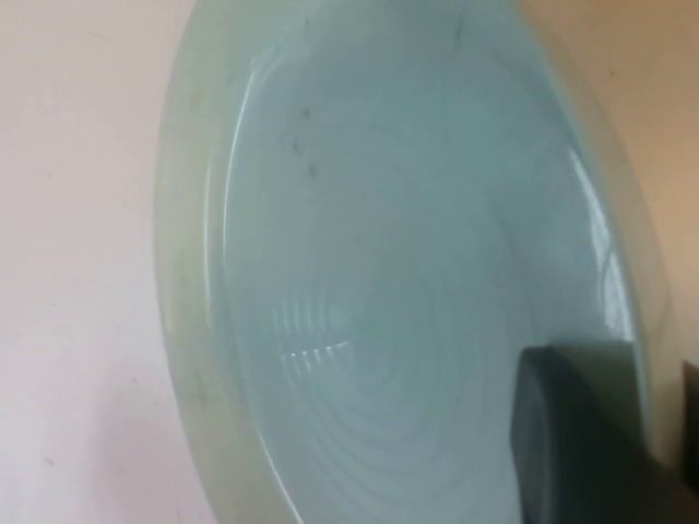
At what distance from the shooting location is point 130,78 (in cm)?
29.2

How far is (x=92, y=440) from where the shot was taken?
0.319 meters

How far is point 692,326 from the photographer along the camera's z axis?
5.90 inches

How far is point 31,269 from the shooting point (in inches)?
14.01

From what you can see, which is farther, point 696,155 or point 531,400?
point 696,155

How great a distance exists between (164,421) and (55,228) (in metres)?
0.125

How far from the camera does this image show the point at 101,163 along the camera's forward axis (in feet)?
1.017

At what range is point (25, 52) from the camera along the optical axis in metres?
0.354

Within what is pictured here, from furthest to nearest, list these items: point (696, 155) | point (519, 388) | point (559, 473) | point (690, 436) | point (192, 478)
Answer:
point (192, 478), point (696, 155), point (519, 388), point (690, 436), point (559, 473)

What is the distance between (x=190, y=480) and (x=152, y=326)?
67mm

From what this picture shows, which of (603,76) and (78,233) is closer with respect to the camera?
(603,76)

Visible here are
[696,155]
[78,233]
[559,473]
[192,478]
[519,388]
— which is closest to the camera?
[559,473]

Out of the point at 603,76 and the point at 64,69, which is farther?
the point at 64,69

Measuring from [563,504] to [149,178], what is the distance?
0.250 metres

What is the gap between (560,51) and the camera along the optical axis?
0.167m

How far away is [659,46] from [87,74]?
25.4 centimetres

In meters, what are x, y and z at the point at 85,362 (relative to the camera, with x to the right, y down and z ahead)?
(-0.123, 0.045, 0.321)

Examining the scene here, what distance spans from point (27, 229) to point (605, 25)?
0.306m

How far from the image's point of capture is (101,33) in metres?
0.307

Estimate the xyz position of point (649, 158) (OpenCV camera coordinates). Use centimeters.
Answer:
(7.2, -2.6, 15.6)

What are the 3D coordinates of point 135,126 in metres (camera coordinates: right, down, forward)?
(-0.090, -0.063, 0.290)

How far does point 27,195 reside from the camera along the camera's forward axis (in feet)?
1.168

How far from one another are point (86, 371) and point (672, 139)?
27.2 cm
